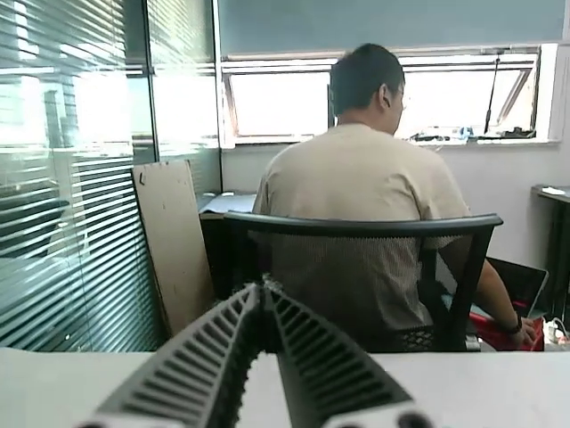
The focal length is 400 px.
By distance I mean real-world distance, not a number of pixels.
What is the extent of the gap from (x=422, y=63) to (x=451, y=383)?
2.35 meters

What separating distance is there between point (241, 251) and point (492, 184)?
6.908 ft

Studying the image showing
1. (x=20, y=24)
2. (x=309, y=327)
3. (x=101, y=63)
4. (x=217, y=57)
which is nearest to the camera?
(x=309, y=327)

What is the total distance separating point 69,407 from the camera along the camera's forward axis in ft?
1.57

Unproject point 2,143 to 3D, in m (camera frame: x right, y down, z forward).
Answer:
(-0.503, -0.126, 0.714)

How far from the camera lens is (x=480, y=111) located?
8.204 ft

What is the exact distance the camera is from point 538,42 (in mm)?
2204

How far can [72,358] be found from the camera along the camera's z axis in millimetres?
590

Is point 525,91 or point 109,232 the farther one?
point 525,91

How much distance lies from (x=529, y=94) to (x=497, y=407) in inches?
100.18

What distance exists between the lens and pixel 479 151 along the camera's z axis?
2418 millimetres

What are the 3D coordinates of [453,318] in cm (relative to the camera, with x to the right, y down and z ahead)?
(34.4, 21.4, 82.7)

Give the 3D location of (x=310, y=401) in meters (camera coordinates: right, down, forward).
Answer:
(0.005, 0.040, 0.086)

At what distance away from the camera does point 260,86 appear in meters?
2.55

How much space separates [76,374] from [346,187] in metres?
0.63

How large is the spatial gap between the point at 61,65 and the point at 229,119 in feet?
5.68

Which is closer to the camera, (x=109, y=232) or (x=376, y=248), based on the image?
(x=376, y=248)

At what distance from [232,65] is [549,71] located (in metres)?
1.86

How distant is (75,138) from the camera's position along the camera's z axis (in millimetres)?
935

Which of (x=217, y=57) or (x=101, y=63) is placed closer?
(x=101, y=63)

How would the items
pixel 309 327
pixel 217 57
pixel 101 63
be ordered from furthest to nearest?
pixel 217 57 > pixel 101 63 > pixel 309 327

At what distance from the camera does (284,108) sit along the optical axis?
256.3cm

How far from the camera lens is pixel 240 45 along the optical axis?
2324 millimetres
